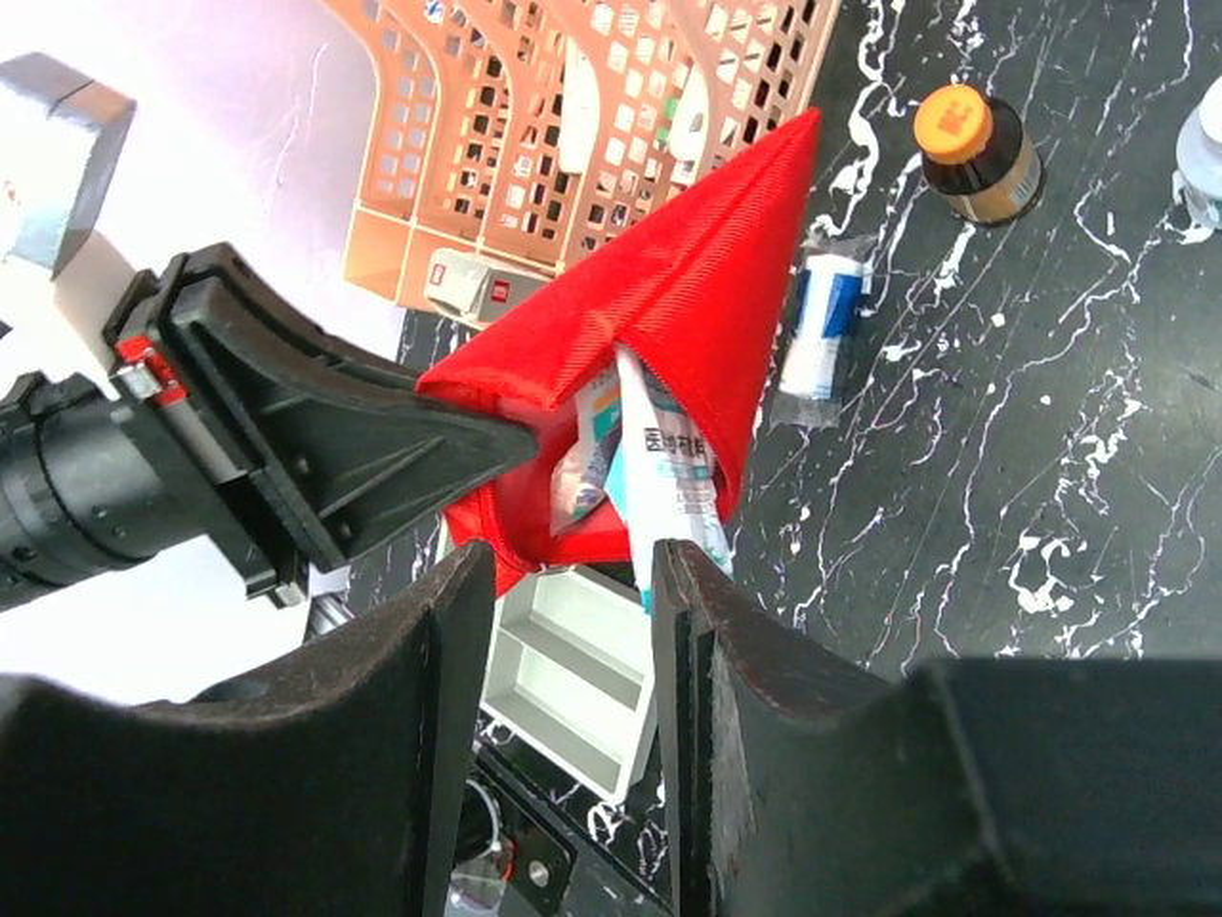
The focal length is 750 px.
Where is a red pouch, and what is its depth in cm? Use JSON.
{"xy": [684, 291], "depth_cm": 21.4}
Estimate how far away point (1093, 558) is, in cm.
37.0
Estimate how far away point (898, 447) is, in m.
0.429
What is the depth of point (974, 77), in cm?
40.1
